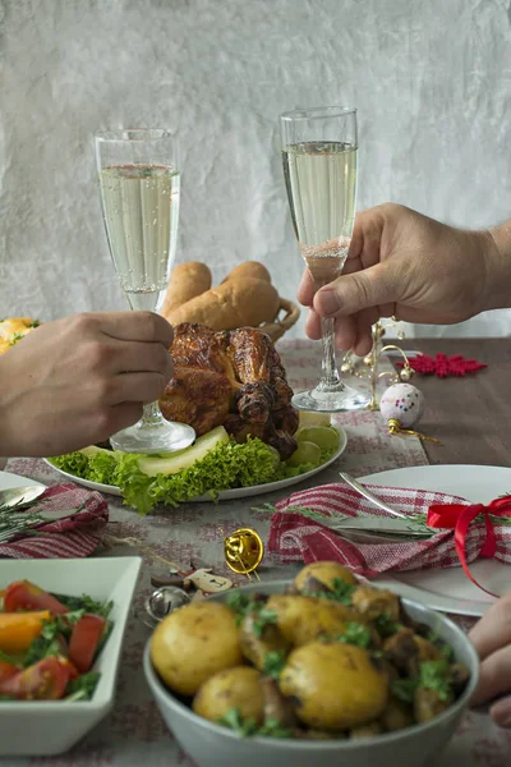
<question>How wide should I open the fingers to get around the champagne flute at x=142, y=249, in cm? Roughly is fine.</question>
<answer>5 centimeters.</answer>
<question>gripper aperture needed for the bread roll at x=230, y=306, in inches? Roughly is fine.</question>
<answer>2 inches.</answer>
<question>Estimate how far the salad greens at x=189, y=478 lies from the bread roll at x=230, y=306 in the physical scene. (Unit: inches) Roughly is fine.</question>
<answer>19 inches.</answer>
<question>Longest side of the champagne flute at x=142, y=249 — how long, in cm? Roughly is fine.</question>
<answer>25 centimeters.</answer>
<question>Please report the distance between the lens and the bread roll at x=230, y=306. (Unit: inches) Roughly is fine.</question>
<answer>63 inches.</answer>
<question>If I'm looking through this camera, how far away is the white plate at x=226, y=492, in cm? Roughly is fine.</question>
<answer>115 centimeters.</answer>
